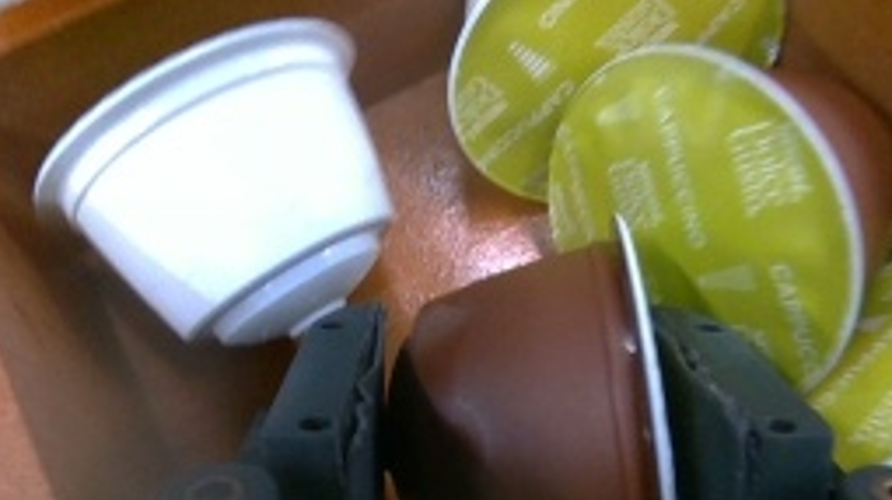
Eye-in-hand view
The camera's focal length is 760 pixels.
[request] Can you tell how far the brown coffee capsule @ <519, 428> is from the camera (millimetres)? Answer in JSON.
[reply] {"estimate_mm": 74}
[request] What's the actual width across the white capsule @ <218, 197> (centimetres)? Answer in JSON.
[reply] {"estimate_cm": 4.5}
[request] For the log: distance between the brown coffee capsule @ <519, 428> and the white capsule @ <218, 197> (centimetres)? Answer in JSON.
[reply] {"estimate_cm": 5.1}
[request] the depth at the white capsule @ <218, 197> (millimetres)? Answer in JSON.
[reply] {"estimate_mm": 99}
